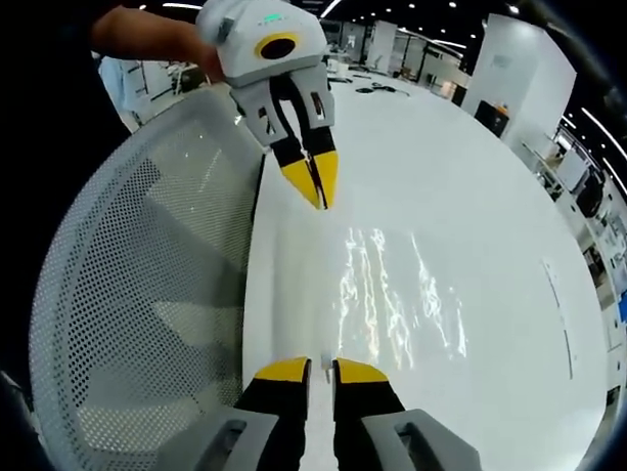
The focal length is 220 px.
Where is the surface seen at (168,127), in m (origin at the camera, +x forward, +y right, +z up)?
(0.192, -0.173, 0.134)

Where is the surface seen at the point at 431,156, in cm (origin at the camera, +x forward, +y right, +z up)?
(43.7, 27.7, 19.6)

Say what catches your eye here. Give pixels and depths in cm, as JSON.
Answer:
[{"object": "bag", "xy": [395, 294], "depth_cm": 21.8}]

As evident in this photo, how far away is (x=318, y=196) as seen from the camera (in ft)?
0.601

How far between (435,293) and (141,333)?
0.983 ft

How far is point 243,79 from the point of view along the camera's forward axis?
13.0 cm

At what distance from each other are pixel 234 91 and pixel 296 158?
3.15 inches

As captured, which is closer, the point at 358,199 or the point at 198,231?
the point at 198,231

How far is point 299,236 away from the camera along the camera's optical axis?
25.7 cm

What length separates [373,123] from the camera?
1.671ft

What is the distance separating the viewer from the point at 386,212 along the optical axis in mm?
295

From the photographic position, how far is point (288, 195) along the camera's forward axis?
30.0 centimetres

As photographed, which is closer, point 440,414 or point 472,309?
point 440,414

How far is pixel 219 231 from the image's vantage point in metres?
0.241

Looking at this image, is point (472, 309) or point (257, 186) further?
point (257, 186)

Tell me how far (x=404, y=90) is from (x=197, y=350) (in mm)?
1421

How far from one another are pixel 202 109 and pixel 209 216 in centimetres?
16.4

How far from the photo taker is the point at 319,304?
206 millimetres
